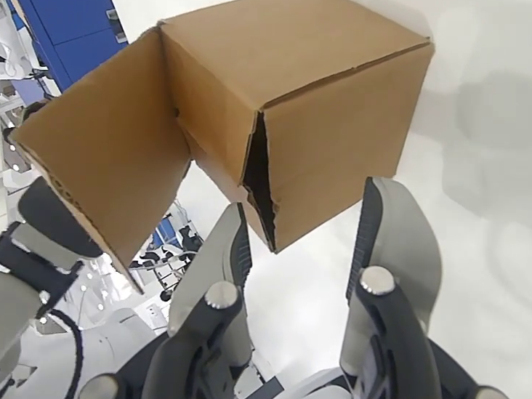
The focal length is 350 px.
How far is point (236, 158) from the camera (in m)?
0.123
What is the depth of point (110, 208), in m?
0.140
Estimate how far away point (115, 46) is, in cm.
105.2
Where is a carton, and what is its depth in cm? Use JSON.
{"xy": [289, 92], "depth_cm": 10.5}
